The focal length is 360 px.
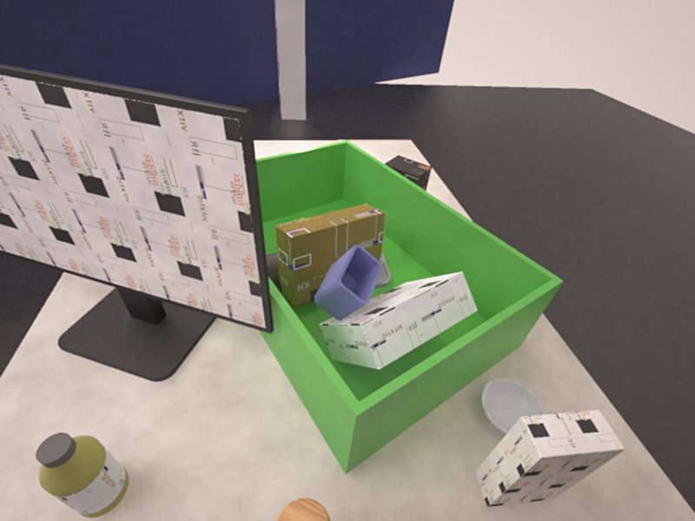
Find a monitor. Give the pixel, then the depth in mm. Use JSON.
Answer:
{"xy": [135, 213], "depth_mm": 445}

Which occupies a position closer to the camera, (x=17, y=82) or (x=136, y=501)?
(x=17, y=82)

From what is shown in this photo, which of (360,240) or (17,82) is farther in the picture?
(360,240)

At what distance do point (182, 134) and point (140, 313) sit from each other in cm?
40.4

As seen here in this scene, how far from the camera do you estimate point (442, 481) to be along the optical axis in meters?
0.484

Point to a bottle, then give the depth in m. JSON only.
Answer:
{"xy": [82, 473], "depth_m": 0.376}

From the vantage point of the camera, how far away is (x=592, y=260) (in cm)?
210.3

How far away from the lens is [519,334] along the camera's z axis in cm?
60.0

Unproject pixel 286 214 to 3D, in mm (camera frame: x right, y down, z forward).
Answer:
(-160, -119, 927)

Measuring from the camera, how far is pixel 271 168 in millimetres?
823

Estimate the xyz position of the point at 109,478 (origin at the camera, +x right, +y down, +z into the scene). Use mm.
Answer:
(-276, 252, 411)

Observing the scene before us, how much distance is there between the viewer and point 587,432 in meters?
0.378

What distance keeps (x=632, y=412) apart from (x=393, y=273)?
1.296 m

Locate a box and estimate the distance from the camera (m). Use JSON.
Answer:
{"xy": [546, 457], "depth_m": 0.357}

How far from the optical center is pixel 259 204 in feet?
1.263

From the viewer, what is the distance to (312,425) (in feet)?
1.733

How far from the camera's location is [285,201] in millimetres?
901

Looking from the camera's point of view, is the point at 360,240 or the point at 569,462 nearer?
the point at 569,462

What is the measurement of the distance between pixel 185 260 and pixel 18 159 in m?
0.235

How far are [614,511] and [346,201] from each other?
810mm
